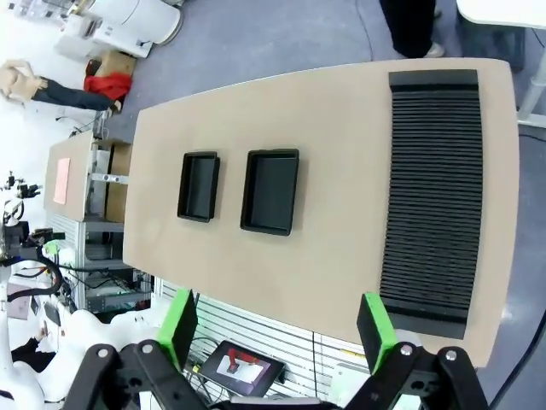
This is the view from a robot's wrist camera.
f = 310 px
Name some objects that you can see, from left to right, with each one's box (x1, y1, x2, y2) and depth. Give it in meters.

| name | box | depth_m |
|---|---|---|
| black tablet device | [31, 296, 39, 316] | 2.167 |
| white table | [37, 295, 71, 352] | 1.937 |
| pink paper sheet | [53, 158, 70, 205] | 1.977 |
| red cloth | [84, 73, 131, 101] | 2.616 |
| cardboard box | [96, 50, 136, 77] | 2.537 |
| black rectangular tray | [177, 152, 220, 223] | 0.859 |
| black tablet device | [199, 341, 284, 397] | 0.827 |
| black rectangular tray | [241, 149, 299, 236] | 0.720 |
| black ribbed mat | [380, 70, 483, 338] | 0.494 |

